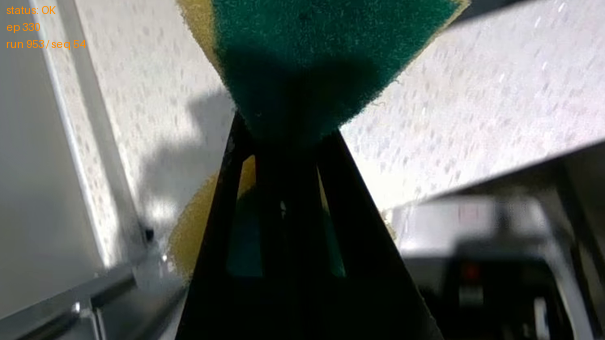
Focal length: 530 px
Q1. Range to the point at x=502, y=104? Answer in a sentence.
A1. The point at x=502, y=104 appears at a camera distance of 35.3 cm.

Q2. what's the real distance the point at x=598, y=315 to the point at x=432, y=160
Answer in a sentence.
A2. The point at x=598, y=315 and the point at x=432, y=160 are 83.8 cm apart.

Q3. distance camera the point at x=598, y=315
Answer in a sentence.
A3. The point at x=598, y=315 is at a depth of 101.5 cm.

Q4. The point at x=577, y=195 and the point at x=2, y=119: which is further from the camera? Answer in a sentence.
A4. Comparing the point at x=577, y=195 with the point at x=2, y=119, the object at greater depth is the point at x=577, y=195.

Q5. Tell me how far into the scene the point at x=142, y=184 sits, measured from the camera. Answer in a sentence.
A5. Seen from the camera, the point at x=142, y=184 lies at a depth of 33.6 cm.

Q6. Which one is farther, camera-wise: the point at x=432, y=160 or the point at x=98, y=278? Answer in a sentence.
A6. Given the point at x=432, y=160 and the point at x=98, y=278, the farther one from the lens is the point at x=432, y=160.

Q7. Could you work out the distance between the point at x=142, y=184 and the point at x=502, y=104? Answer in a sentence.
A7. The real-world distance between the point at x=142, y=184 and the point at x=502, y=104 is approximately 23.8 cm.

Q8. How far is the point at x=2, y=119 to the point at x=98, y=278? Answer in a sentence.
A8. The point at x=2, y=119 and the point at x=98, y=278 are 10.0 cm apart.

